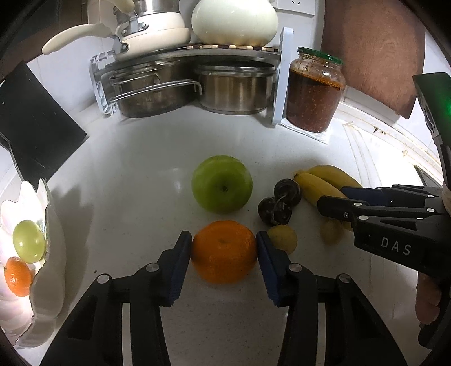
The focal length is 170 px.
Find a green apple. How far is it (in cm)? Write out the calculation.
Location: (221, 183)
Endpoints: (191, 184), (252, 184)
Span in the image = 252 - 191 = 61 px
Actual span ≈ 4.8 cm
Depth = focal length × actual span / span in the image = 170 × 4.8 / 61 = 13.4 cm
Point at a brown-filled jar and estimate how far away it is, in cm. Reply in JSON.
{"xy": [317, 83], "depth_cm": 19.2}
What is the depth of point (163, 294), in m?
0.06
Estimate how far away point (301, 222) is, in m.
0.15
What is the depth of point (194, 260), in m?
0.10
